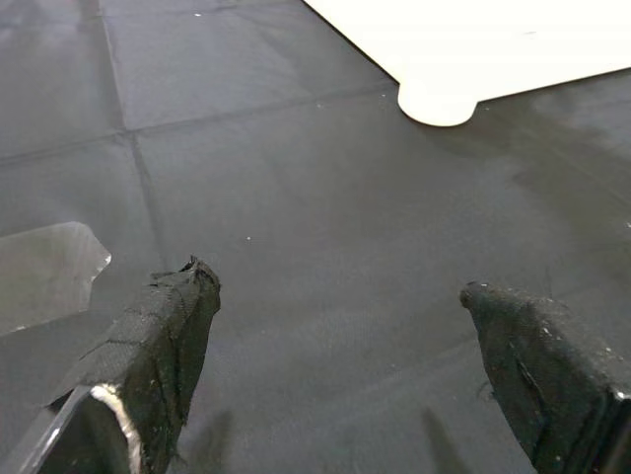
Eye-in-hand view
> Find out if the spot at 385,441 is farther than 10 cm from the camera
Yes
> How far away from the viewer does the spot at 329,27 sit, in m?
Roughly 0.404 m
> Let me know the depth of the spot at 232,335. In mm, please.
Roughly 185 mm
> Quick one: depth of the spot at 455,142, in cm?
Roughly 28.3 cm
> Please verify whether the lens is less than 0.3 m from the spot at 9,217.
Yes
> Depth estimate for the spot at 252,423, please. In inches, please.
Roughly 6.3 in
